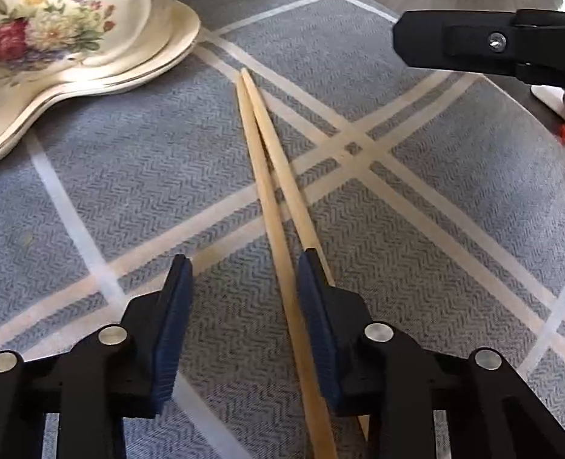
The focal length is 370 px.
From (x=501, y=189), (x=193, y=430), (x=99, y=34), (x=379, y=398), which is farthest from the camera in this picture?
(x=501, y=189)

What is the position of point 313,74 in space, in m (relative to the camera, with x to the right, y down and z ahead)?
(0.019, -0.086, 0.197)

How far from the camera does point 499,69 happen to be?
3.43 inches

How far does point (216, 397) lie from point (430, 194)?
0.120 m

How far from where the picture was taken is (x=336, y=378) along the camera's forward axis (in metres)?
0.075

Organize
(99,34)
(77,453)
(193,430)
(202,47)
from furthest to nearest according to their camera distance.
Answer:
(202,47)
(99,34)
(193,430)
(77,453)

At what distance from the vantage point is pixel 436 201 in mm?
157

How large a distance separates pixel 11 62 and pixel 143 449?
157 millimetres

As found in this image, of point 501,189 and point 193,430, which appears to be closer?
point 193,430

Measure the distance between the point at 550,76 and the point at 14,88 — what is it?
0.202m

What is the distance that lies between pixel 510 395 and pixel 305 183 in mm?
117

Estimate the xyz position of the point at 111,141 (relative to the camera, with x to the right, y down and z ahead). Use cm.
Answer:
(-8.2, -4.1, 16.3)

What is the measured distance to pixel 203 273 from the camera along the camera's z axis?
0.134 meters

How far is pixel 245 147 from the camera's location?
0.165m

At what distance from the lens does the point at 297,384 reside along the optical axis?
0.382 feet

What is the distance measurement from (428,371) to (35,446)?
0.277 feet

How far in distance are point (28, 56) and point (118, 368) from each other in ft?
0.439

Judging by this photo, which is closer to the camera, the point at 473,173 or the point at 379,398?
the point at 379,398

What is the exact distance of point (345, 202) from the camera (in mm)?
154

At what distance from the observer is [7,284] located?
0.396 ft

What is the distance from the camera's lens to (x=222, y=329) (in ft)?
0.408

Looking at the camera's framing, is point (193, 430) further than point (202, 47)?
No

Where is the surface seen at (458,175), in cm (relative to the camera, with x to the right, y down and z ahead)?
(8.5, -2.3, 16.5)
